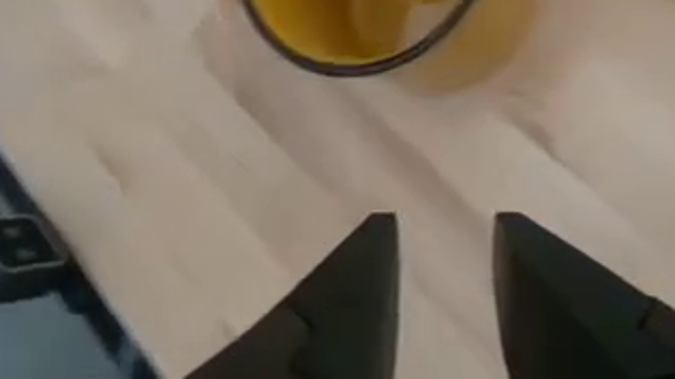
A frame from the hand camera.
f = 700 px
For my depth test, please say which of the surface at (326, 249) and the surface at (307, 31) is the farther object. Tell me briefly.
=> Probably the surface at (326, 249).
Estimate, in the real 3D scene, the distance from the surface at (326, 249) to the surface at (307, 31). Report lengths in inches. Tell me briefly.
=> Approximately 4.8 inches.
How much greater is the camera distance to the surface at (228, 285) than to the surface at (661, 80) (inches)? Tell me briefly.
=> Roughly 4.1 inches.
